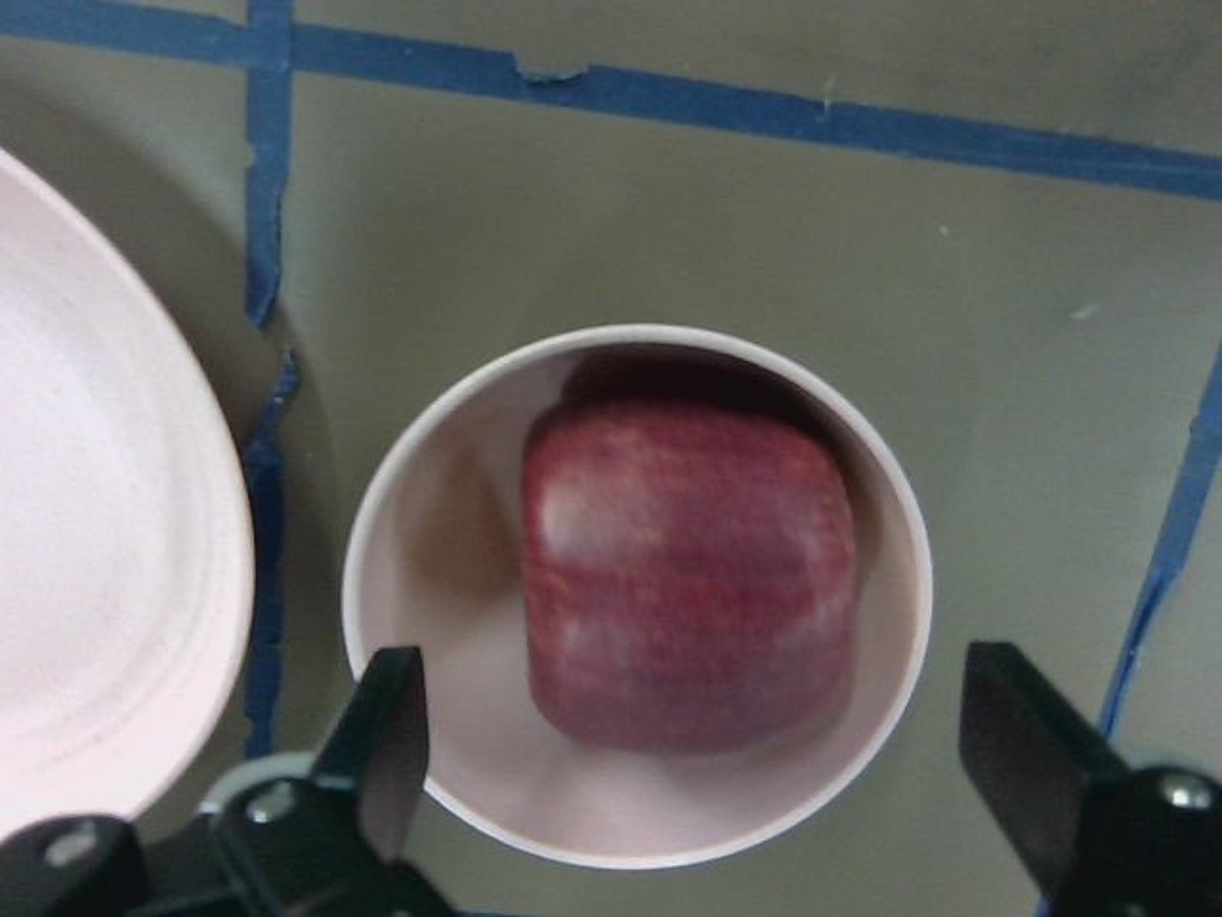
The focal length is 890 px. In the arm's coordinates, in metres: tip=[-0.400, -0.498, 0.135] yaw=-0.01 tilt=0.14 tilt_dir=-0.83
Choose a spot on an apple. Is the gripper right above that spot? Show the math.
Apple: pixel (690, 558)
Going straight down, the gripper lands at: (666, 583)
Error right in the image ≈ 0.006 m
Error up in the image ≈ 0.005 m
Image right, in the arm's axes = (cos(yaw), sin(yaw)) = (cos(-0.01), sin(-0.01)) = (1.000, -0.010)
Image up, in the arm's axes = (-sin(yaw), cos(yaw)) = (0.010, 1.000)
Move = error right · image right + error up · image up = 0.006 · (1.000, -0.010) + 0.005 · (0.010, 1.000) = (0.006, 0.005) m
Goal = tip + move = (-0.400, -0.498) + (0.006, 0.005) = (-0.394, -0.493) m
Length of the move = √(0.006² + 0.005²) = 0.008 m
Lined up (within 0.02 m)? 0.008 < 0.02, so yes
